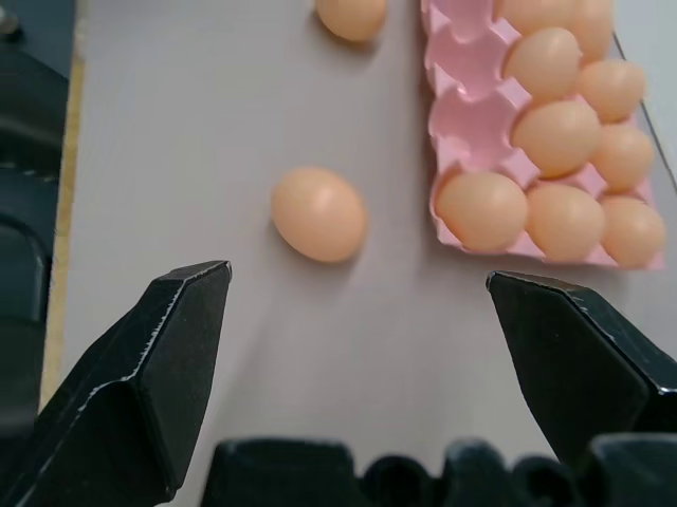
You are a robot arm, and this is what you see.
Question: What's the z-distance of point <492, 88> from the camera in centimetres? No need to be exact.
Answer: 23

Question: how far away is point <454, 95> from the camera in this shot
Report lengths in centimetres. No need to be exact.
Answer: 22

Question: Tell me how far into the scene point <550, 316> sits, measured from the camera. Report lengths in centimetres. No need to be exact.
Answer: 8

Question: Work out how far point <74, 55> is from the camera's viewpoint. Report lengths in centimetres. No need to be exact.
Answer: 21

